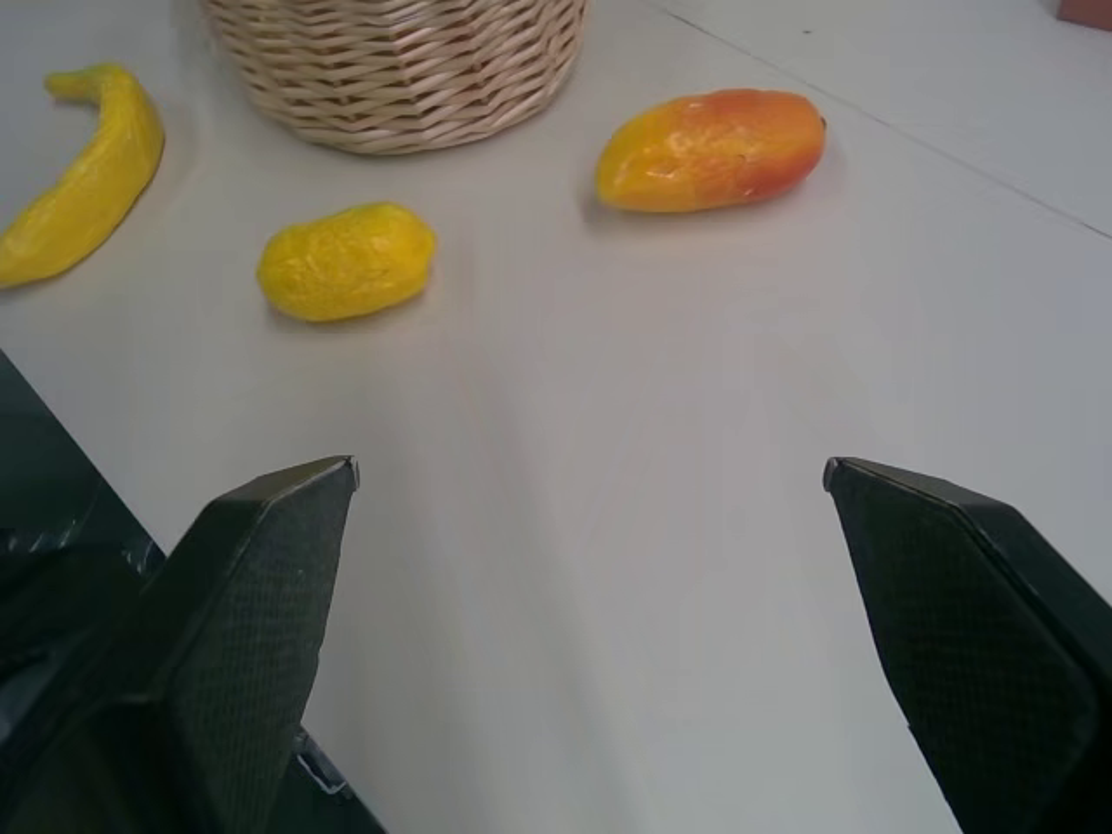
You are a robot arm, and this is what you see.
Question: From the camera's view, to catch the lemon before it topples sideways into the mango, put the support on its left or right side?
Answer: right

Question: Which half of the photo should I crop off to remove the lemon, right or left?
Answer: left

